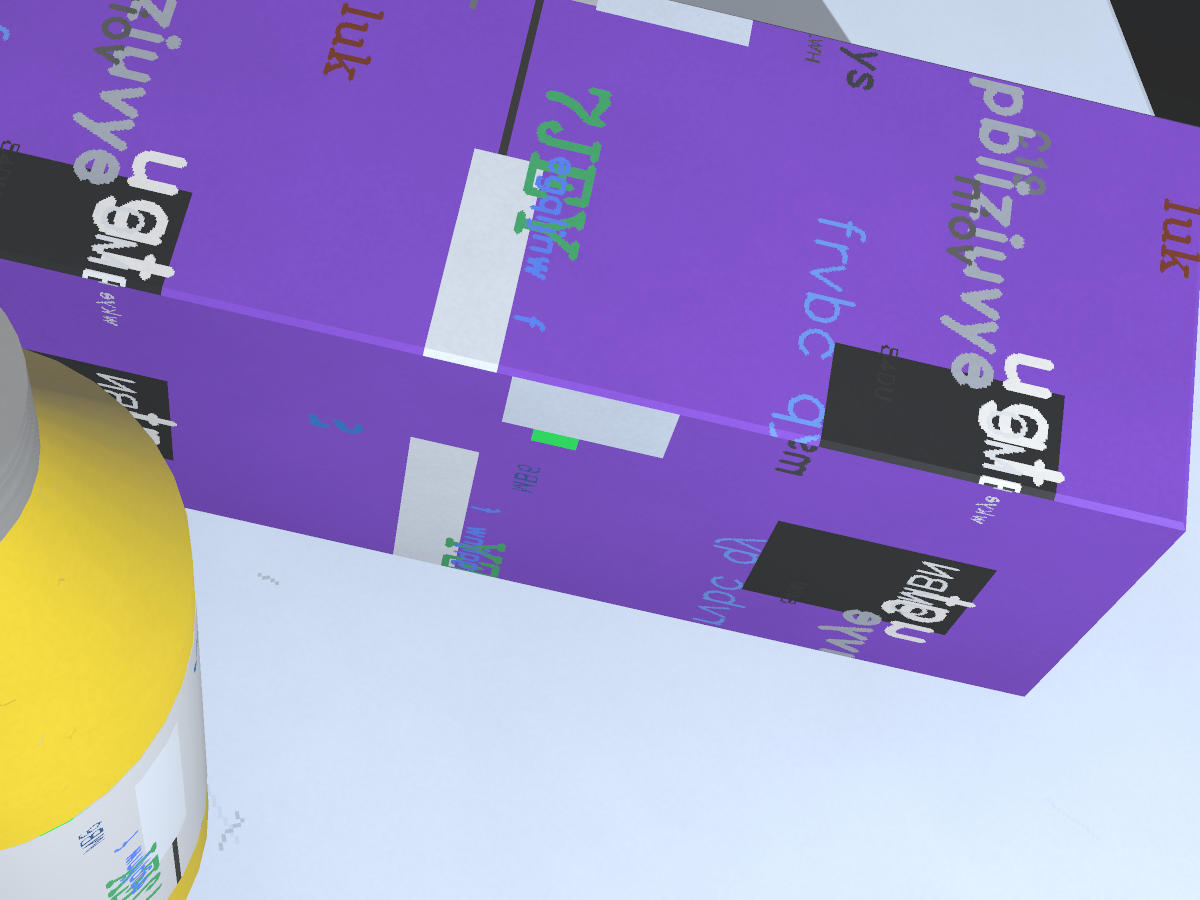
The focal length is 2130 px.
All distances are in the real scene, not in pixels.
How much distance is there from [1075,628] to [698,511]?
2.40 inches

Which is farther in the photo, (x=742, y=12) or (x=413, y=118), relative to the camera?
(x=742, y=12)

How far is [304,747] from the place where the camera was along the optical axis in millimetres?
325

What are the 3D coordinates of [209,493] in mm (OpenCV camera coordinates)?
(-61, 7, 332)

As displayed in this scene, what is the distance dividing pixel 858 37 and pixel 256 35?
14.2cm

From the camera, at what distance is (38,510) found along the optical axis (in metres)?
0.209

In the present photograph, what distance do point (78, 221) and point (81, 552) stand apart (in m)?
0.079

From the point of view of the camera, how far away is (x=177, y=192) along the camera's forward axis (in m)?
0.285

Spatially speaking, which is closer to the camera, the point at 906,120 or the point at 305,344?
the point at 305,344

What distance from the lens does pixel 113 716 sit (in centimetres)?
22.3

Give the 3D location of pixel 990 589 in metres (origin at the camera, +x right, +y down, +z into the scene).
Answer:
(0.057, 0.020, 0.313)

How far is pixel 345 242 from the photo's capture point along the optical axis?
0.285 meters

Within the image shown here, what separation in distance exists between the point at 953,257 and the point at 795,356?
0.096 ft

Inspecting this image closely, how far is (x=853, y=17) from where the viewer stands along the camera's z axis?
1.321 ft

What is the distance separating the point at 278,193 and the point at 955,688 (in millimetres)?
138

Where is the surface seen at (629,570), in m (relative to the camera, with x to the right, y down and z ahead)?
(0.005, 0.019, 0.329)

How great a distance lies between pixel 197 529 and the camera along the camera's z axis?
0.338m

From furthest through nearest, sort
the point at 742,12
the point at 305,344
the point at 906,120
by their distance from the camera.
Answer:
the point at 742,12, the point at 906,120, the point at 305,344

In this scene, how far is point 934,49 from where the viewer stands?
1.319ft

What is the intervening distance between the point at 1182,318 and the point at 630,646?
100mm

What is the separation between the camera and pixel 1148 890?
33.5 centimetres

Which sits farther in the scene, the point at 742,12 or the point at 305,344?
the point at 742,12

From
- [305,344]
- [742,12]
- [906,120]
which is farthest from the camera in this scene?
[742,12]
